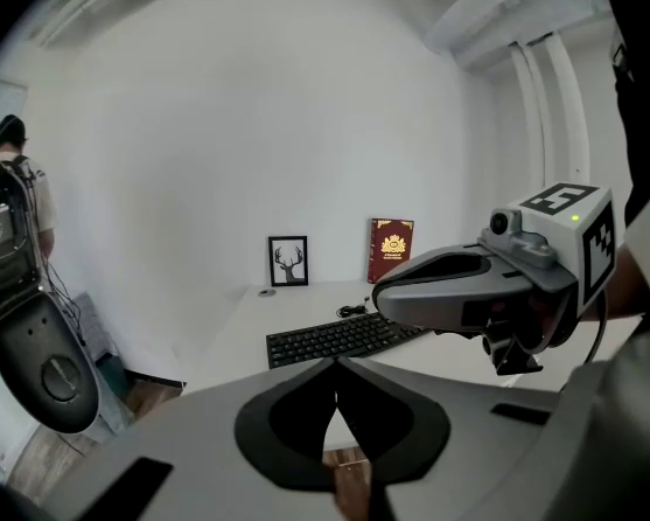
Find a keyboard and give the pixel. (Use 'none' if it's out of view.) Answer: (334, 340)
I want to know how far the spot at (310, 308) is from the camera. Answer: 21.4 in
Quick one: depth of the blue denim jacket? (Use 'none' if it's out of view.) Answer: none
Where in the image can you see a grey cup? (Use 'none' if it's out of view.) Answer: none
Distance from the spot at (323, 248) to the spot at (236, 158)? Answer: 19.8 in
